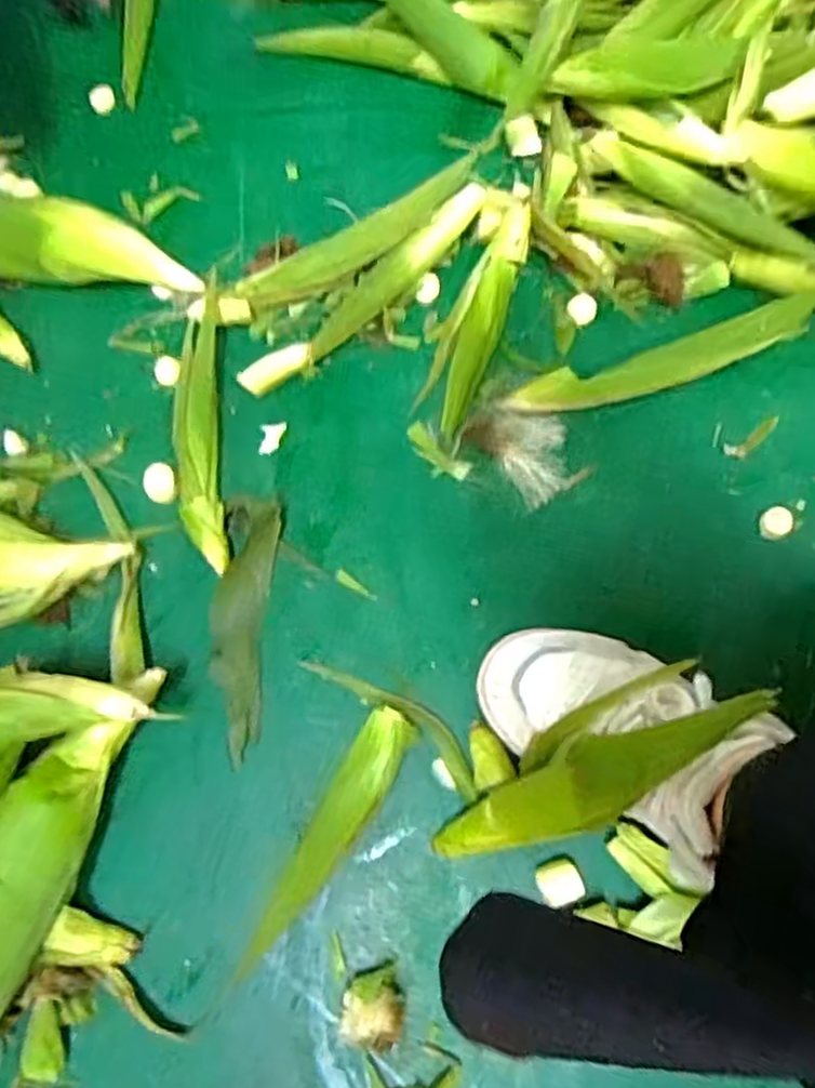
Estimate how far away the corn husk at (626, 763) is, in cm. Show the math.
Endpoints: (433, 848), (775, 691)
Real size ≈ 22.9 cm
Size in the image = √((775 − 433)² + (848 − 691)²) = 376 px
Focal length ≈ 760 px
Distance from the camera = focal length × real size / size in the image = 760 × 22.9 / 376 = 46.3 cm
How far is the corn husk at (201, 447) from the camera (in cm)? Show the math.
Endpoints: (206, 289), (220, 577)
Real size ≈ 22.9 cm
Size in the image = √((220 − 206)² + (577 − 289)²) = 288 px
Distance from the camera = focal length × real size / size in the image = 760 × 22.9 / 288 = 60.4 cm
